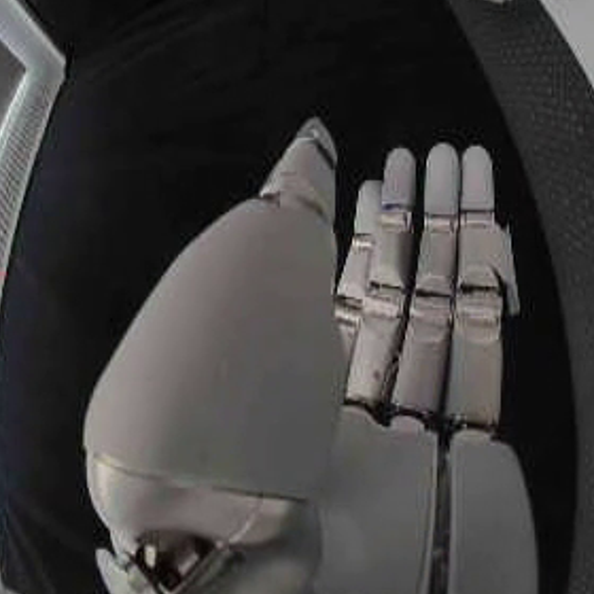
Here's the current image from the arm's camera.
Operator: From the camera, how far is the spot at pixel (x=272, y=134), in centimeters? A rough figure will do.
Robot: around 60 cm
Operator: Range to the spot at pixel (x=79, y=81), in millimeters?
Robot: around 1055 mm
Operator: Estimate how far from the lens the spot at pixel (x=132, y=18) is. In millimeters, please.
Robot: around 985 mm
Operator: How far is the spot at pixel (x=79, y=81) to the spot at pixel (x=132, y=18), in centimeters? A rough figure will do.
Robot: around 39 cm
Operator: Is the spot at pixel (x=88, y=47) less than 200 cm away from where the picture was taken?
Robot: yes
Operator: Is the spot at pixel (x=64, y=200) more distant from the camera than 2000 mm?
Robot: no
